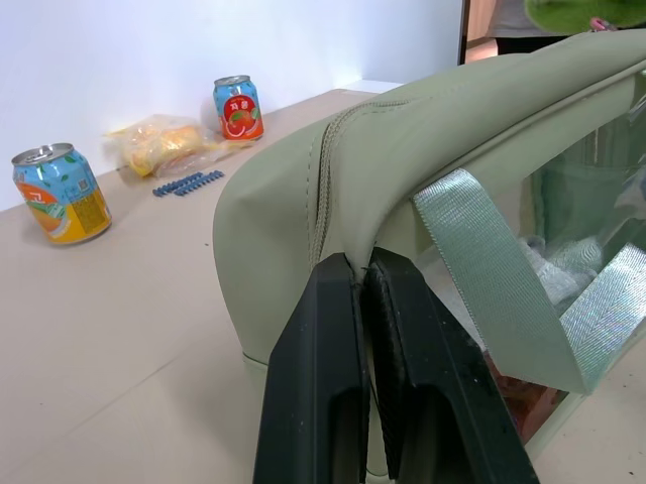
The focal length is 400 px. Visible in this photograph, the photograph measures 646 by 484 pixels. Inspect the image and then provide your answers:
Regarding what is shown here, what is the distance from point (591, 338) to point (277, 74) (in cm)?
68.7

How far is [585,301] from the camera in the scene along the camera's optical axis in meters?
0.14

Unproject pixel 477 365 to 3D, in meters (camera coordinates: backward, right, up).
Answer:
(-0.062, 0.024, -0.019)

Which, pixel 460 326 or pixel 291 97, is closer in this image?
pixel 460 326

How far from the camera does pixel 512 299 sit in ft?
0.34

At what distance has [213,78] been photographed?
0.62 metres

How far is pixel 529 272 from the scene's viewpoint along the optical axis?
0.337 ft

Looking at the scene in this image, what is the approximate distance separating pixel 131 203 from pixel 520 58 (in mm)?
441

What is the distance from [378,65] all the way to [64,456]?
87.6 centimetres

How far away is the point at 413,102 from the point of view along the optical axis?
12.4cm

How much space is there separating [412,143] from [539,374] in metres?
0.07

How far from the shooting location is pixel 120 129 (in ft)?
1.79

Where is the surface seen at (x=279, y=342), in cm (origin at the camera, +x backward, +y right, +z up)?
(-6.8, -0.8, -1.7)

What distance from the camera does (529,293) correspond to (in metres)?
0.10

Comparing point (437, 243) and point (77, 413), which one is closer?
point (437, 243)

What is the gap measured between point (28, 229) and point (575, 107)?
0.51 m

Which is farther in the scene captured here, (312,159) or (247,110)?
(247,110)

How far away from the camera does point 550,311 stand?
10.4 cm

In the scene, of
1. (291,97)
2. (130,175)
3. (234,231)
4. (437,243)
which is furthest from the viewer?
(291,97)

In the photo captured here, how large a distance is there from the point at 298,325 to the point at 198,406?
0.604 feet

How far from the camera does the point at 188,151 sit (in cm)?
51.3

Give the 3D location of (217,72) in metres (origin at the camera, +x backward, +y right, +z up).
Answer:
(-0.619, -0.168, 0.268)

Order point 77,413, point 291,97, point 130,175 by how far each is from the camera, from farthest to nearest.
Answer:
point 291,97 > point 130,175 > point 77,413
